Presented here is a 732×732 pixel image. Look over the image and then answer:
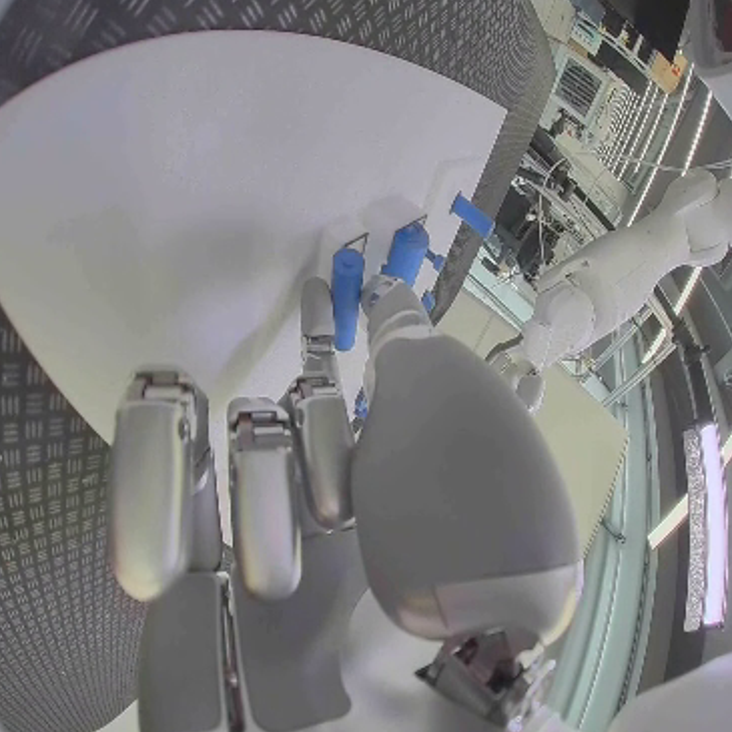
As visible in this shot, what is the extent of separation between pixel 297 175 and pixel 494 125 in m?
0.25

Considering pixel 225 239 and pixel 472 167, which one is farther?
pixel 472 167

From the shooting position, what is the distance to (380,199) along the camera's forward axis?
140 mm

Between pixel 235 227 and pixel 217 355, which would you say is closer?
pixel 235 227

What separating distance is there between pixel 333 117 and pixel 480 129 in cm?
18.8

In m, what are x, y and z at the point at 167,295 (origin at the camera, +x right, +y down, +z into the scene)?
(-0.063, -0.018, 0.071)

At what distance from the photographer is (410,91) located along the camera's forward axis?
0.348ft

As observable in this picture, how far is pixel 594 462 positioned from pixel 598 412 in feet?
0.63

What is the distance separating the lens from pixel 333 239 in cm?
11.8

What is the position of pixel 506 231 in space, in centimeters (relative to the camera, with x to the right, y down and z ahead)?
(85.4, -65.9, 143.9)

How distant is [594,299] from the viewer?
30.4cm

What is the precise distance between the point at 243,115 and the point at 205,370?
0.257 feet

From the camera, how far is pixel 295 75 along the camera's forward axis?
0.06m

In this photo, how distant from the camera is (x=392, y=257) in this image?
0.15m

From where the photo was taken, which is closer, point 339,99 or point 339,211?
point 339,99

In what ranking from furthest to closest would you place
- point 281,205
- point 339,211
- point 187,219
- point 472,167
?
point 472,167 > point 339,211 > point 281,205 > point 187,219

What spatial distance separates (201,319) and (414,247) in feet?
0.37

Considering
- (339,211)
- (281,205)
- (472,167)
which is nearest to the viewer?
(281,205)

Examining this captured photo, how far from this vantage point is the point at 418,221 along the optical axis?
15.4cm

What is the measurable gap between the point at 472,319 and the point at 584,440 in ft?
2.28

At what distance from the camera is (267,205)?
86mm

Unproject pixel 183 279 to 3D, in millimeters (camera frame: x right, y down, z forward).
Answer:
(-58, -22, 73)

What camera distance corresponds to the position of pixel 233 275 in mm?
90
